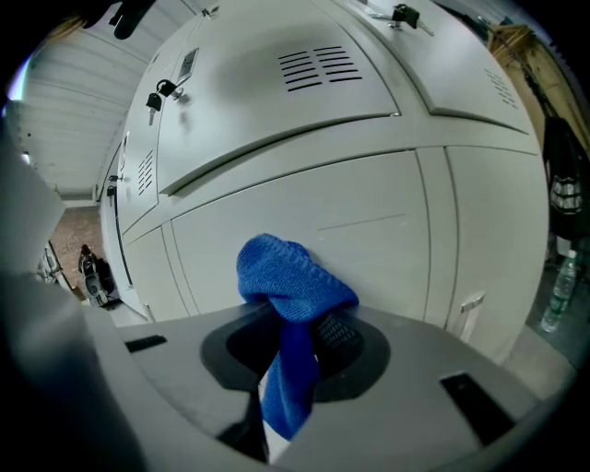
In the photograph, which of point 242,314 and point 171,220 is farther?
point 171,220

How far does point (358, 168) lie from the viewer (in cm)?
8.9

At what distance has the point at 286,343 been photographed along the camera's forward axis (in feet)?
0.288

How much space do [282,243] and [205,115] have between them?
15.4cm

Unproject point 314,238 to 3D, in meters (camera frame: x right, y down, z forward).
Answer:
(0.013, 0.005, 0.103)

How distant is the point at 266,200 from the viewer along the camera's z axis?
0.354ft

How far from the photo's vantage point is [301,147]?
0.096m

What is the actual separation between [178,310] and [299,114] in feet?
0.993

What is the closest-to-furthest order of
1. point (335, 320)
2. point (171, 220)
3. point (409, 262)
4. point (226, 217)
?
point (335, 320) → point (409, 262) → point (226, 217) → point (171, 220)

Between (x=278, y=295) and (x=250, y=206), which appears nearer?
(x=278, y=295)

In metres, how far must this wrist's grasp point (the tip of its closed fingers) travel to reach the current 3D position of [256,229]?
0.062

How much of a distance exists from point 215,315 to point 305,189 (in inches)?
3.95

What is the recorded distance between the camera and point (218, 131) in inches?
4.02

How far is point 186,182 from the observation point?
0.127 metres

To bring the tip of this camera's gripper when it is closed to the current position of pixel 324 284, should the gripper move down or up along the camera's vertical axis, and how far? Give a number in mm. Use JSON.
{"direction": "up", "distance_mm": 23}

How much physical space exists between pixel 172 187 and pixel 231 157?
89 mm

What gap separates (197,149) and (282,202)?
10.5 centimetres

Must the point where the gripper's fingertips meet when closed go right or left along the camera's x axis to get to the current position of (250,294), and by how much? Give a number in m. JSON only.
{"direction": "left", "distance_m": 0.026}

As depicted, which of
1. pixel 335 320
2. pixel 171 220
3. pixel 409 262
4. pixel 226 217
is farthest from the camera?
pixel 171 220

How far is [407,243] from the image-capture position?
0.288ft

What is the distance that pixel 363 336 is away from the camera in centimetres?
5.1

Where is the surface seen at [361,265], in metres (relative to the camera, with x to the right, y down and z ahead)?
(0.049, 0.026, 0.098)

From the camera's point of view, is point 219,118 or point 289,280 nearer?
point 289,280

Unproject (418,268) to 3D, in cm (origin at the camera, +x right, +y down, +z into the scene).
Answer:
(9.6, 2.9, 8.7)

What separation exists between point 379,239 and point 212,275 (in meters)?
0.162

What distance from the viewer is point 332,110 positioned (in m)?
0.084

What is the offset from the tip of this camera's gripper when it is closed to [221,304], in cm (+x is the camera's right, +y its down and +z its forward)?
(-7.9, 3.0, 3.1)
